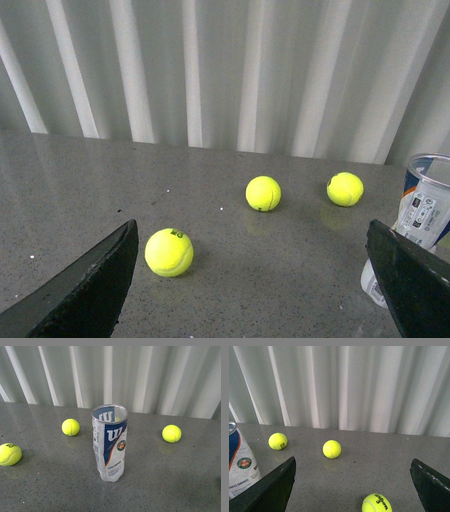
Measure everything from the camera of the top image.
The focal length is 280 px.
The camera's distance to the can at (422,212) comes out to 29cm.
The left/right gap between the gripper fingers and the can at (422,212) measures 20cm to the right.
